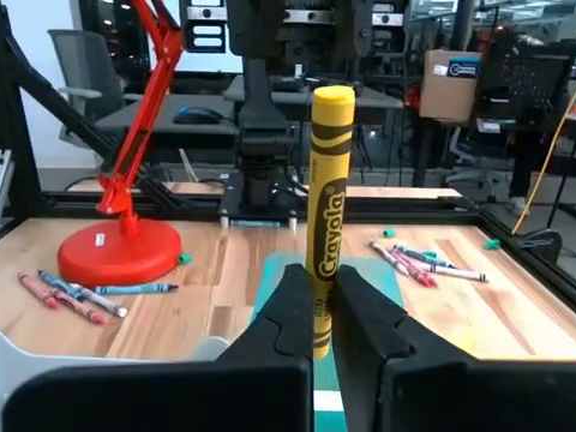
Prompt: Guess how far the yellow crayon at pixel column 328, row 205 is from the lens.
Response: ~8.9 centimetres

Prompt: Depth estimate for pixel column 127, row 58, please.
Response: ~333.2 centimetres

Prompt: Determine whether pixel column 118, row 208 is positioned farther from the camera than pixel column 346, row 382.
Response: Yes

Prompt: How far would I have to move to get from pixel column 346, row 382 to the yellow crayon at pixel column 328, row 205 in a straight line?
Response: ~3.8 centimetres

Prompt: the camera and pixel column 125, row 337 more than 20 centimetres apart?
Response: Yes

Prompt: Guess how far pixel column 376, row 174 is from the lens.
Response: ~349.5 centimetres

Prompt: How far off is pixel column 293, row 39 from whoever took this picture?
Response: ~31.1 centimetres

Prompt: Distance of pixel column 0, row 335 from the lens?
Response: ~26.8 centimetres

